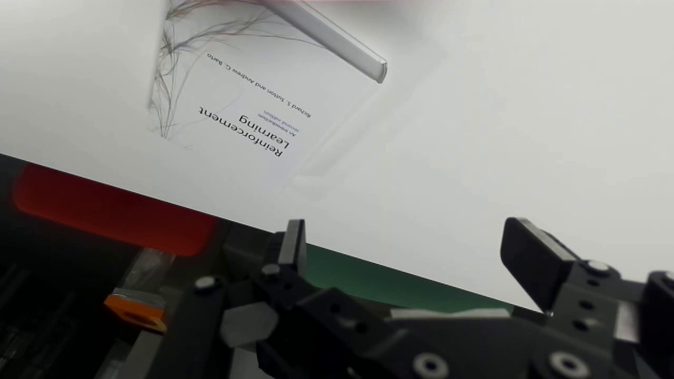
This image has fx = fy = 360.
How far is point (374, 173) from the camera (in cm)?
46.0
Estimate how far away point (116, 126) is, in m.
0.52
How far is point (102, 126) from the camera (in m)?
0.52
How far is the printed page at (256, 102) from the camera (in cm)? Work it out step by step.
Physical size ≈ 18.4 cm
Opposite edges: (162, 39), (319, 145)
Size in pixels = √((319 − 162)² + (145 − 39)²) = 189 px
Depth = focal length × physical size / size in pixels = 360 × 18.4 / 189 = 35.0 cm
